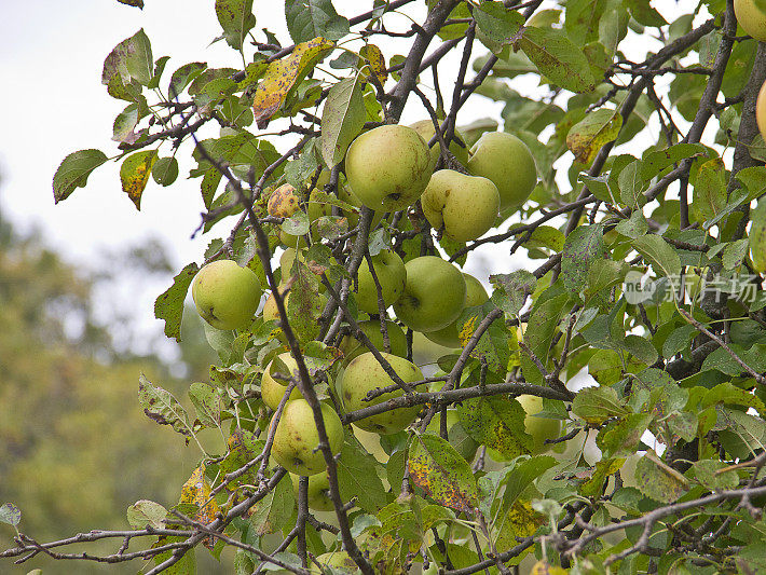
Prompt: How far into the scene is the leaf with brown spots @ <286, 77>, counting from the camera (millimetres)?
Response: Roughly 819 millimetres

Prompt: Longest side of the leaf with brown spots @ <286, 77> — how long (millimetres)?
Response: Roughly 79 millimetres

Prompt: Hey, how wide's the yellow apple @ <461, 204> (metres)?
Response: Roughly 0.066 metres

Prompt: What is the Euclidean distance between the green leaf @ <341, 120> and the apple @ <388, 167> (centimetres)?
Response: Roughly 5.3 centimetres

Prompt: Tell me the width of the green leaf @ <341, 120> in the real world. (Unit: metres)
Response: Roughly 0.033 metres

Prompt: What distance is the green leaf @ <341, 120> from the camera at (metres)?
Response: Roughly 0.844 metres

